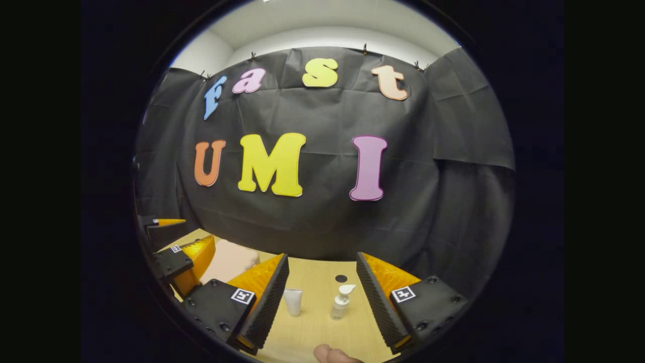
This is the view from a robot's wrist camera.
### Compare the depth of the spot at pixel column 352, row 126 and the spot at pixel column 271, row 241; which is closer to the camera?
spot at pixel column 352, row 126

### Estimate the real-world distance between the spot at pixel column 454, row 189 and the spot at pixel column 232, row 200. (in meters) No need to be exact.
1.22

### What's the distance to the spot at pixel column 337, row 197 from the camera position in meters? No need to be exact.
0.74

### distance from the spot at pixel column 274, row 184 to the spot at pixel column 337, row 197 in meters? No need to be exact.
0.31

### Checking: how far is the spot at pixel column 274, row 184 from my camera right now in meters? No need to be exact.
0.77

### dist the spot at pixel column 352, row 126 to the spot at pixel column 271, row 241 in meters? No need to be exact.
0.78

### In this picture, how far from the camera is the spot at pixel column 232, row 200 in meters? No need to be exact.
0.83

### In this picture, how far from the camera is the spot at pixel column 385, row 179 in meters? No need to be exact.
0.73

